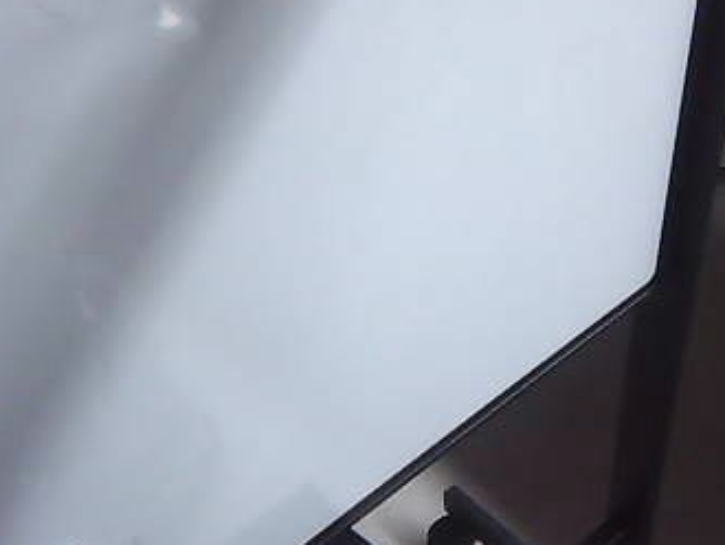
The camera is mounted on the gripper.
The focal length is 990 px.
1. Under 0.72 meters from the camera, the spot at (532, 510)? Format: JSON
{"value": false}
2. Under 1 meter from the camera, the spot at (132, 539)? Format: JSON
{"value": true}
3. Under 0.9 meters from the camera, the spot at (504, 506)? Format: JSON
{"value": false}
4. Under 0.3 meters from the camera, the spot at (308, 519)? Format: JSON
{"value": false}
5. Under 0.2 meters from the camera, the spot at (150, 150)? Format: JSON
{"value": false}
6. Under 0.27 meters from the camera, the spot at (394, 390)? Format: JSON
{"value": false}
